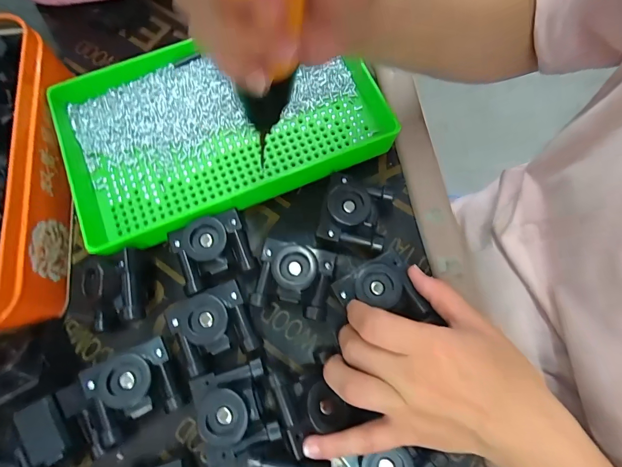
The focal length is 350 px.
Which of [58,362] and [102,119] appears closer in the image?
[58,362]

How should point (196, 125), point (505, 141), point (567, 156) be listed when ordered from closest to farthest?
point (567, 156) → point (196, 125) → point (505, 141)

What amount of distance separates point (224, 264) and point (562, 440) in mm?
226

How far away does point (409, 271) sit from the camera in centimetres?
25.4

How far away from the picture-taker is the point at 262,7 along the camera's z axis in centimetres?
12.1

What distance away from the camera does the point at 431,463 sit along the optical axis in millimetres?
220

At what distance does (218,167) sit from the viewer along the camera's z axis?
290 mm

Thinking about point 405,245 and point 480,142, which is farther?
point 480,142

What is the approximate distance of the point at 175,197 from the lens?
0.28 m

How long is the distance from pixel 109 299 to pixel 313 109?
0.22 meters

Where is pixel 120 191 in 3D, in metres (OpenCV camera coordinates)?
(-0.153, -0.033, 0.285)

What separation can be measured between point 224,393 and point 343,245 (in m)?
0.12

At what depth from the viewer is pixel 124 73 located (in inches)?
11.46

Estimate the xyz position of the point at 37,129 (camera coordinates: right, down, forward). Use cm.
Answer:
(-20.6, -7.8, 26.6)

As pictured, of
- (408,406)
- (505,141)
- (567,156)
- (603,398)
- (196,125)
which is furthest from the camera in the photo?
(505,141)

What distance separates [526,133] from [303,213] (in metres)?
0.91

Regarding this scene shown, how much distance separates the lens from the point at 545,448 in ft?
0.61

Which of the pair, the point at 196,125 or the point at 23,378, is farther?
the point at 196,125

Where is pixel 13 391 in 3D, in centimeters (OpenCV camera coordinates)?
(-18.4, 9.7, 21.8)

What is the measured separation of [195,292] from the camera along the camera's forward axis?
24.8 centimetres

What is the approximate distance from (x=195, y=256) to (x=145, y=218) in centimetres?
6.8

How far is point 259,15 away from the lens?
0.403ft

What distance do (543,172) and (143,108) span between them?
326mm
